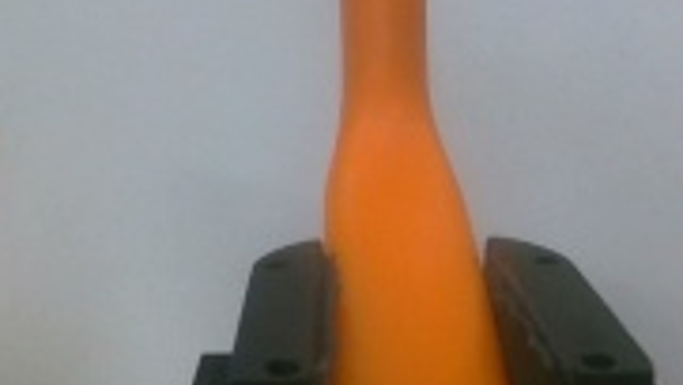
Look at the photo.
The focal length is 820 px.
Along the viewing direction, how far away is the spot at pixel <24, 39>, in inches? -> About 12.5 in.
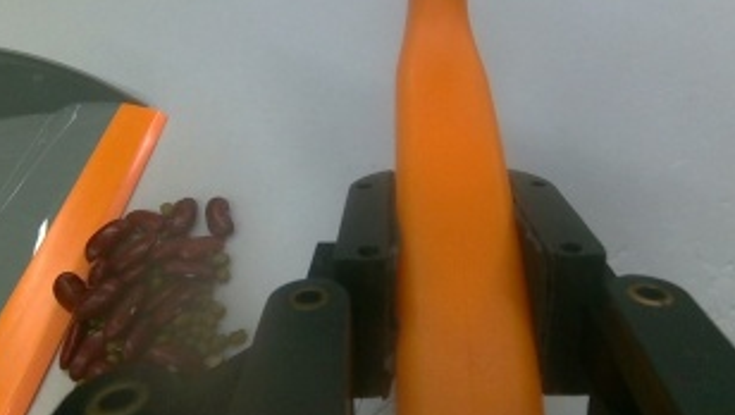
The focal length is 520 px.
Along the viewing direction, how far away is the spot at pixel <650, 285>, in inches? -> About 2.8 in.
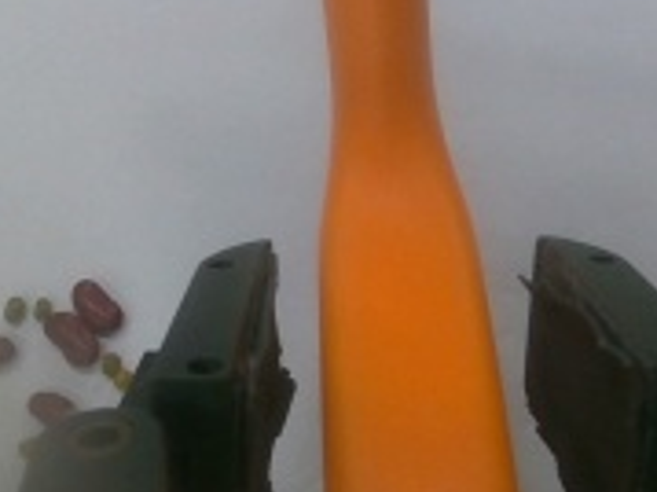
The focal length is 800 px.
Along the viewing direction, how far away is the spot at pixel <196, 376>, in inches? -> About 2.9 in.
